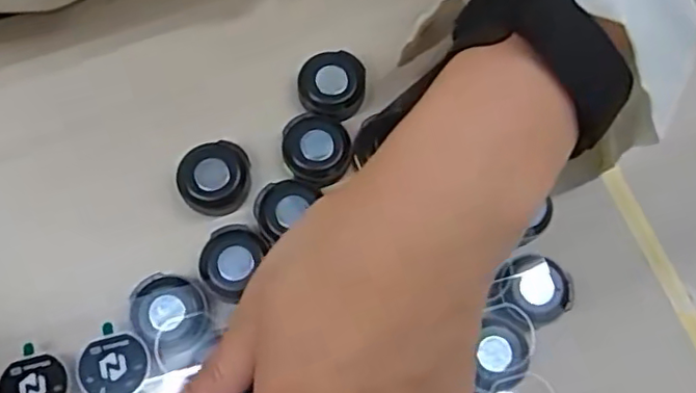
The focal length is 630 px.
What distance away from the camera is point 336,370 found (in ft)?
0.631

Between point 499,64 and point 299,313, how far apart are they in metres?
0.097

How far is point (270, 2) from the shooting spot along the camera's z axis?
0.957 feet

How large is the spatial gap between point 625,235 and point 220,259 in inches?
6.89

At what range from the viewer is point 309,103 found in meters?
0.274

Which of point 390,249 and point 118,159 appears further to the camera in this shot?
point 118,159

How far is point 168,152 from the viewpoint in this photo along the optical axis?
0.284 metres

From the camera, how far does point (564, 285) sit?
9.90 inches

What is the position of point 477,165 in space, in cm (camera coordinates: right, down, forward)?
(3.7, -0.9, 17.8)

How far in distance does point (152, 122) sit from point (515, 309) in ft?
0.578

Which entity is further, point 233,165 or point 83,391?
point 233,165

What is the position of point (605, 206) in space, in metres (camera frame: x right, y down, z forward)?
(0.115, 0.004, 0.278)

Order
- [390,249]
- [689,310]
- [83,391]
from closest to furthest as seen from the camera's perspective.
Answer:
[390,249]
[83,391]
[689,310]

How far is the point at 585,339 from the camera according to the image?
0.941 feet

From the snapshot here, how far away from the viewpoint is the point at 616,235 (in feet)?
0.906

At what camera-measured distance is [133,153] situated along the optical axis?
11.19 inches

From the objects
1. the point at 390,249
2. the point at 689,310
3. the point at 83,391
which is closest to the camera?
the point at 390,249

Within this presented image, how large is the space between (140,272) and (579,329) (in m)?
0.201

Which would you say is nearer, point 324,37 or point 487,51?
point 487,51

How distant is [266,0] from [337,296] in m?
0.161

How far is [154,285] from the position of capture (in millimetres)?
248

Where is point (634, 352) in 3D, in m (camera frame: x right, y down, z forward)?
(0.127, 0.070, 0.275)

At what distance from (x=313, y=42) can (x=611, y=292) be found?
175 mm
